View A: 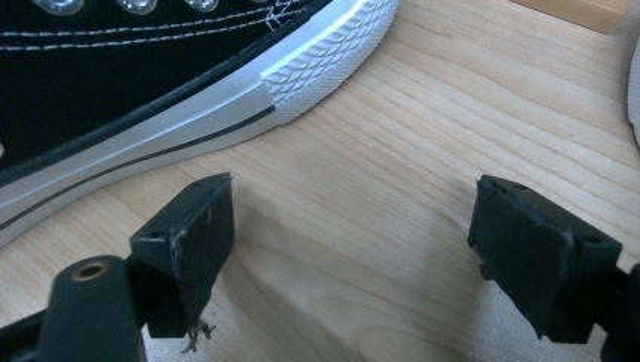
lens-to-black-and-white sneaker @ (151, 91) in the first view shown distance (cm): 8.8
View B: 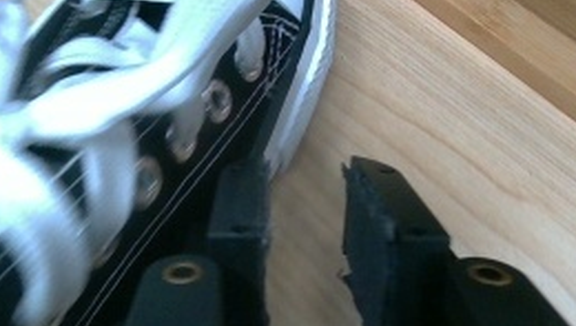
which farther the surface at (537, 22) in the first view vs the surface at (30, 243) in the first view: surface at (537, 22) in the first view
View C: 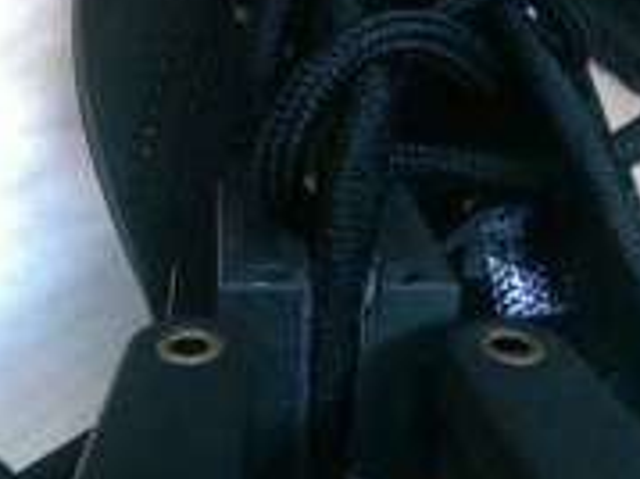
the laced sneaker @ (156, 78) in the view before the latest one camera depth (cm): 7.7
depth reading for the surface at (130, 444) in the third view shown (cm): 6.1
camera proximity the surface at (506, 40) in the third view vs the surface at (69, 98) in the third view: surface at (506, 40) in the third view
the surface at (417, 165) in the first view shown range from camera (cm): 11.7
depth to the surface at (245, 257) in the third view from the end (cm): 10.2
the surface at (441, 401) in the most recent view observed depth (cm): 7.7
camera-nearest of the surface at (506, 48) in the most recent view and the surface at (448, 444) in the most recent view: surface at (448, 444) in the most recent view
